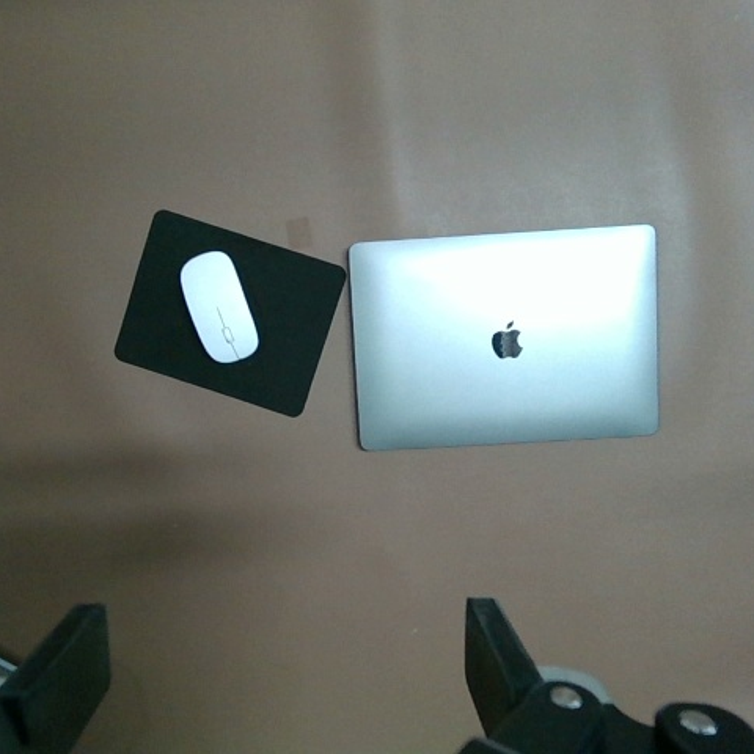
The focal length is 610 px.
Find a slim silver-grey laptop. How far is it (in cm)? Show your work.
Location: (506, 336)
Opposite edges: (355, 346), (655, 329)
Size in the image = √((655 - 355)² + (346 - 329)²) = 300 px
Real size ≈ 30.0 cm
Depth = focal length · real size / size in the image = 610 · 30.0 / 300 = 61.0 cm
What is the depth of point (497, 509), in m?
0.634
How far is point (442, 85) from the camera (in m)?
0.596
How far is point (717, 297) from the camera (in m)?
0.604
